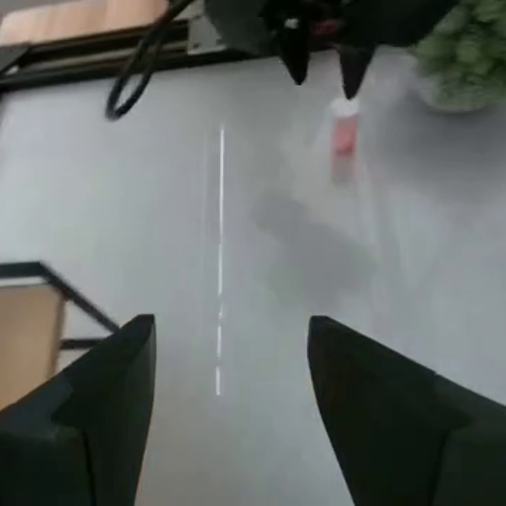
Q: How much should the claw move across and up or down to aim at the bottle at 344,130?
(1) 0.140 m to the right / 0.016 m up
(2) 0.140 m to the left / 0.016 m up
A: 1
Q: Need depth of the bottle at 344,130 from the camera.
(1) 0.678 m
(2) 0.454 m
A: 2
